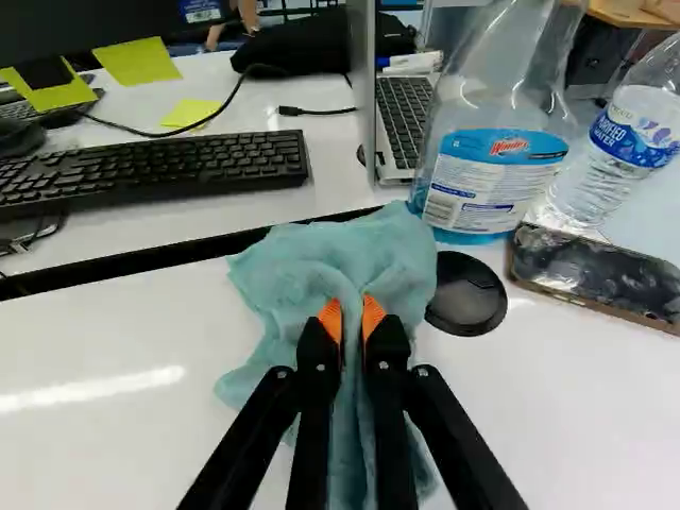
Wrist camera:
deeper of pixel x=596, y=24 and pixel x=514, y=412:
Pixel x=596, y=24
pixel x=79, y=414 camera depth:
18 cm
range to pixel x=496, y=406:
19 cm
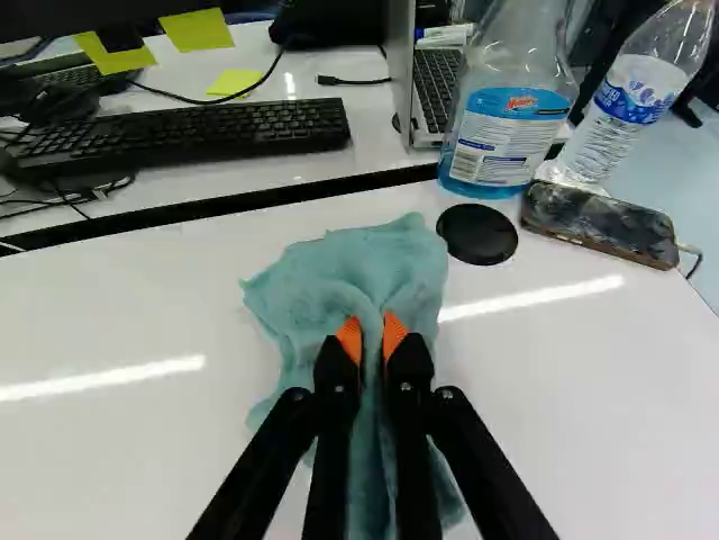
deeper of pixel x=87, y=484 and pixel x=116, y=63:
Pixel x=116, y=63
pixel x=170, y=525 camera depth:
17 cm
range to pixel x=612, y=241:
28 cm
